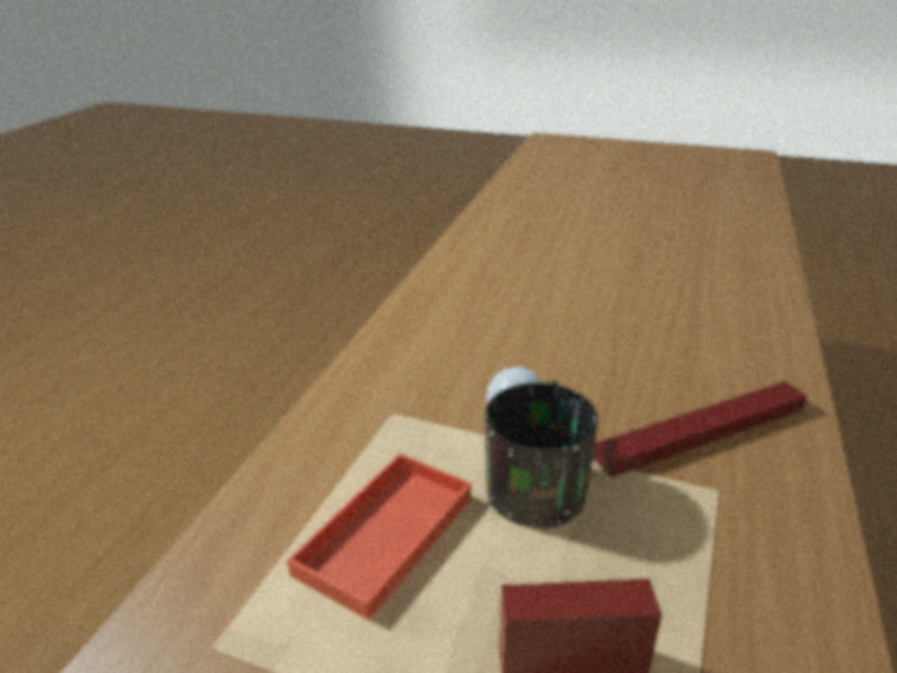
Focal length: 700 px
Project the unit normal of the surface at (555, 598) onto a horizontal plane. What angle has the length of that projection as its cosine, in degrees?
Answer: 90
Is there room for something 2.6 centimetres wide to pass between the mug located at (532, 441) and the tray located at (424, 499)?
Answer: no
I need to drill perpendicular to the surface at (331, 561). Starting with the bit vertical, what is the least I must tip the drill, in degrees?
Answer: 0
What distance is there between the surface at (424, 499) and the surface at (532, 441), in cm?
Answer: 11.9
